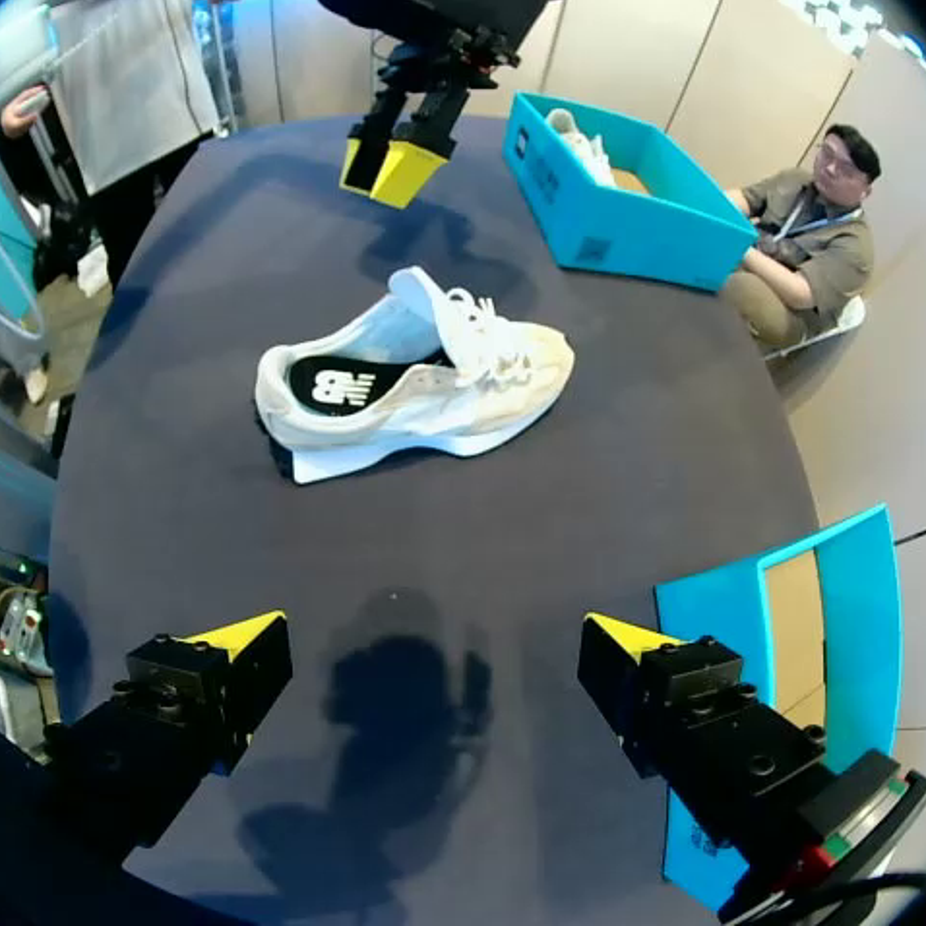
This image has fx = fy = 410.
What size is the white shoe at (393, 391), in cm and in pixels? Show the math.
Actual size: about 21.3 cm
Edge pixels: (289, 454), (509, 322)
Size in the image = sqrt((509 - 289)^2 + (454 - 322)^2) = 257 px
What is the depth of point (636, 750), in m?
0.067
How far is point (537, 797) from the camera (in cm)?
27.2
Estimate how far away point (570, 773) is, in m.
0.281
